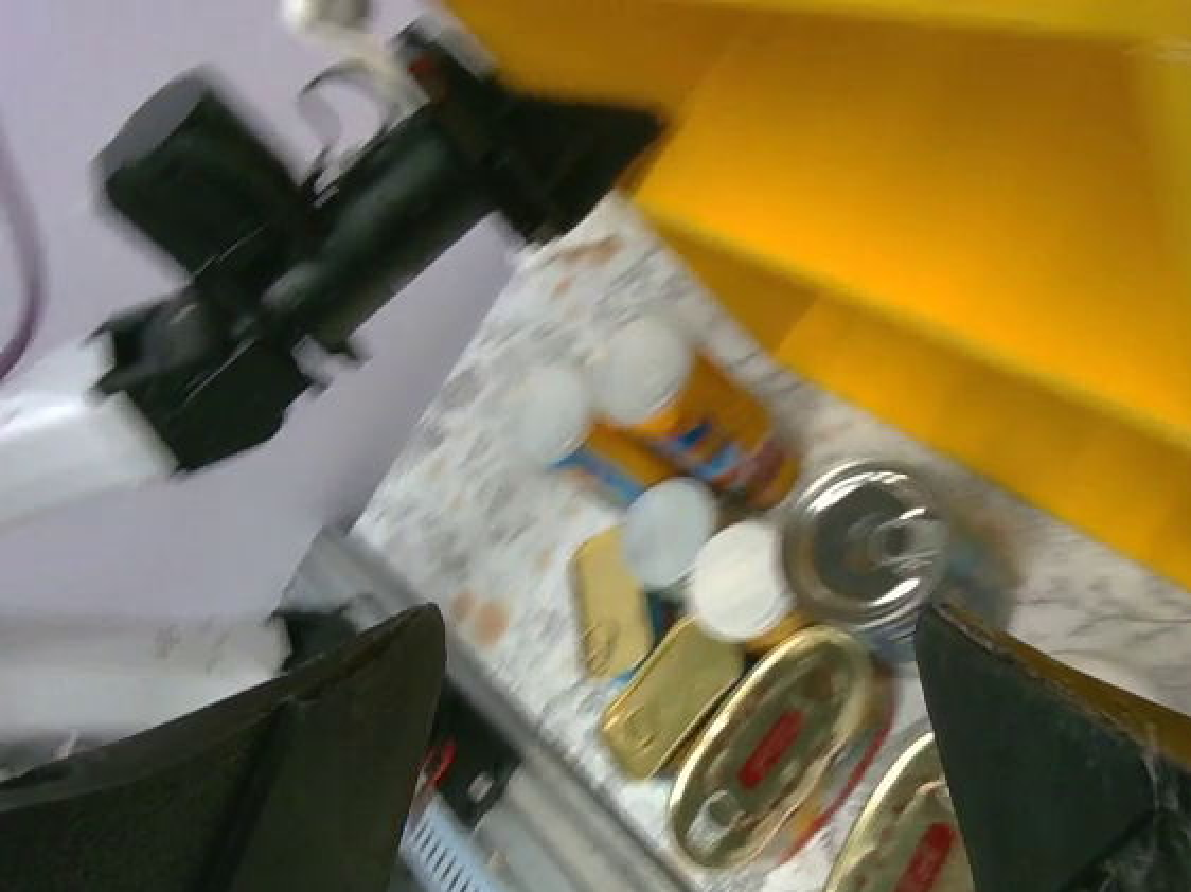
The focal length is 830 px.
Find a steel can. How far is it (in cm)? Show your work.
Pixel: (789, 746)
Opposite edges: (723, 708), (839, 804)
Span in the image = sqrt((839 - 723)^2 + (804 - 708)^2) = 151 px
Actual span ≈ 7.9 cm
Distance from the camera = focal length * actual span / span in the image = 830 * 7.9 / 151 = 43.4 cm
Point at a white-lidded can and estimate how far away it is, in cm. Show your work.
Pixel: (670, 520)
Opposite edges: (640, 583), (692, 479)
Span in the image = sqrt((692 - 640)^2 + (583 - 479)^2) = 116 px
Actual span ≈ 7.0 cm
Distance from the camera = focal length * actual span / span in the image = 830 * 7.0 / 116 = 50.1 cm
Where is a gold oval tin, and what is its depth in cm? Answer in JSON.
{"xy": [685, 679], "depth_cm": 47.9}
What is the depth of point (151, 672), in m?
0.47
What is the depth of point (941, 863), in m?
0.38
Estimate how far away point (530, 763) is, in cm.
58.4
